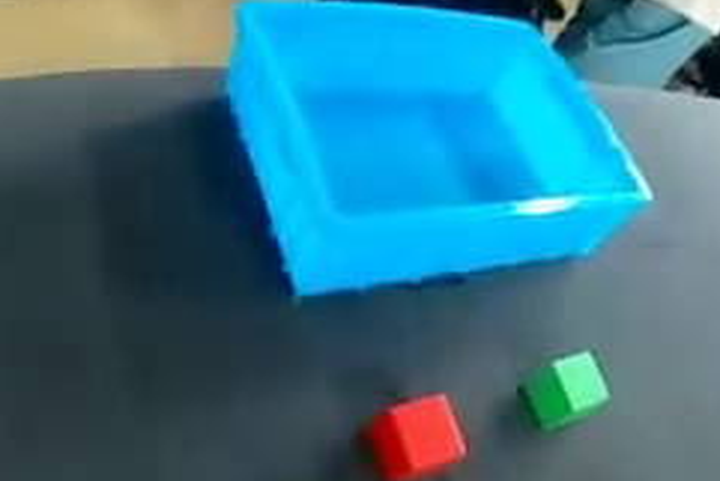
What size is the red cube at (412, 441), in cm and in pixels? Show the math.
Actual span ≈ 4.1 cm
Edge pixels: (376, 455), (459, 424)
Span in the image = √((459 − 376)² + (455 − 424)²) = 89 px
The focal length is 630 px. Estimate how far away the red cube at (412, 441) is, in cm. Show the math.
Distance = focal length × actual span ÷ span in the image = 630 × 4.1 ÷ 89 = 29.0 cm
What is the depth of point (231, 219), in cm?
34.3
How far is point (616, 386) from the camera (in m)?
0.350
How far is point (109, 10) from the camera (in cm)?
147.5
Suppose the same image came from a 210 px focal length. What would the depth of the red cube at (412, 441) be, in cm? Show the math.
Distance = focal length × actual span ÷ span in the image = 210 × 4.1 ÷ 89 = 9.7 cm
